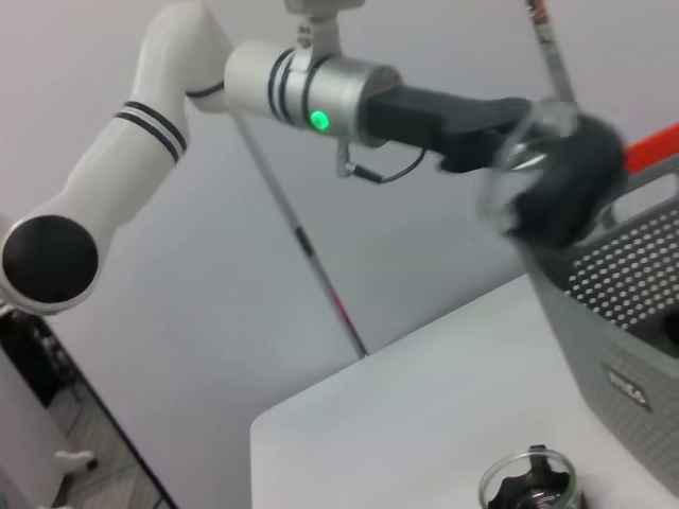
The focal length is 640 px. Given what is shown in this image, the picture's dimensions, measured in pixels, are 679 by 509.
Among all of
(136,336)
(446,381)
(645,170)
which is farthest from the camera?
(136,336)

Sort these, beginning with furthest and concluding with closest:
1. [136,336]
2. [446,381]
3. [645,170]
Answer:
[136,336], [446,381], [645,170]

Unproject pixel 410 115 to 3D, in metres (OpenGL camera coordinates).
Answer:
(0.046, 0.103, -0.461)

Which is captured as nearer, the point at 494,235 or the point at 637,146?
the point at 637,146

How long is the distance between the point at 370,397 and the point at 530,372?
208 mm

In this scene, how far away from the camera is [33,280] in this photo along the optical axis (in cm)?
46.3

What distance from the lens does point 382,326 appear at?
918 millimetres

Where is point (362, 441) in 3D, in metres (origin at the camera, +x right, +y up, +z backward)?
(0.019, -0.206, -0.724)

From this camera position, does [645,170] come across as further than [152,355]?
No

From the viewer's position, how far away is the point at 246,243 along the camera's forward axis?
0.86m

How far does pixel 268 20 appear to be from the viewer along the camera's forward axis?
0.77 metres

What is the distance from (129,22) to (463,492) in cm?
62.0

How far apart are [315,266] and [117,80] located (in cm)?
33.8

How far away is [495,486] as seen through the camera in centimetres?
56.2

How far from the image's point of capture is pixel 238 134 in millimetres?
808

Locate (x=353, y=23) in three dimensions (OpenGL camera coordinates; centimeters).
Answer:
(1.0, 28.5, -78.4)

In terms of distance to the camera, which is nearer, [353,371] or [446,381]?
[446,381]

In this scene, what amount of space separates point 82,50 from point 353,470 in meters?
0.57

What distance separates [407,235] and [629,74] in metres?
0.34

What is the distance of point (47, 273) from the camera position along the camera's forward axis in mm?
466

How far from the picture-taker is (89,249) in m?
0.48

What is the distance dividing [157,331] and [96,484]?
7.327 feet

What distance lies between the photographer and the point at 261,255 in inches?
34.00
